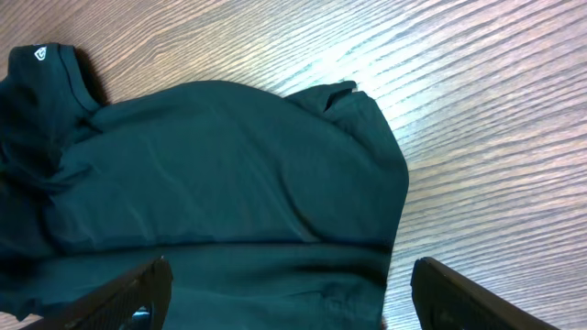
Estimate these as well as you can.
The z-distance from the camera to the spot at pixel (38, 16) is 0.37 metres.
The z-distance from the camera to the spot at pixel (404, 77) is 0.26 metres.
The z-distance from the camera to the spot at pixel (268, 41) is 0.29 metres.
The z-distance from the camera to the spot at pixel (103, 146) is 0.35 metres.
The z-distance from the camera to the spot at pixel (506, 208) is 0.24 metres.
